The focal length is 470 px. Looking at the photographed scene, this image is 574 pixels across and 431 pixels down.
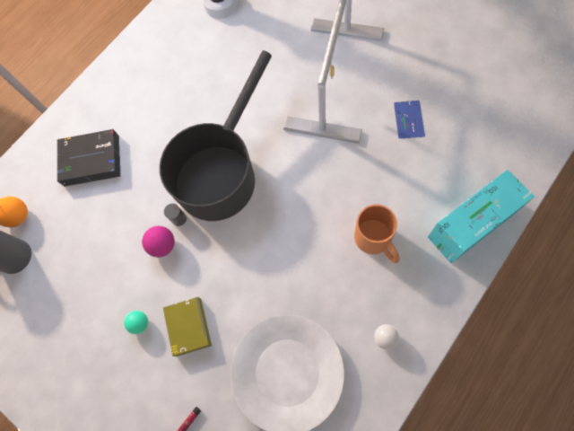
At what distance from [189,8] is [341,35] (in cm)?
36.8

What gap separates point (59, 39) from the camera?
197.1 centimetres

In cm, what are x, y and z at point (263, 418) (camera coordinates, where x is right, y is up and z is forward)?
(-4.0, -34.4, 80.0)

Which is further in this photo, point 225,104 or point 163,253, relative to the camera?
point 225,104

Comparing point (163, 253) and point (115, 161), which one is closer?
point (163, 253)

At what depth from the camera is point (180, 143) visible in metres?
0.93

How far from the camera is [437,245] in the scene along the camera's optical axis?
34.52 inches

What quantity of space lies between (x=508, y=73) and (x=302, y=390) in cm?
76.5

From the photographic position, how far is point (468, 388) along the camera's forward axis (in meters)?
1.42

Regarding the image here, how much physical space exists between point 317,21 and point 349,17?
0.08 m

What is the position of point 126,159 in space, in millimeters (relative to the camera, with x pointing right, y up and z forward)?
(-342, 119, 1002)

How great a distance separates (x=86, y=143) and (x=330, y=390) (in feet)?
2.27

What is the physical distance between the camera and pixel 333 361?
0.82 metres

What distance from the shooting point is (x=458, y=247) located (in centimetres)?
79.8

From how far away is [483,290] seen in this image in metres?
0.85

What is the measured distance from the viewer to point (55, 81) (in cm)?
190.5

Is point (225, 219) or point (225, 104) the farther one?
point (225, 104)
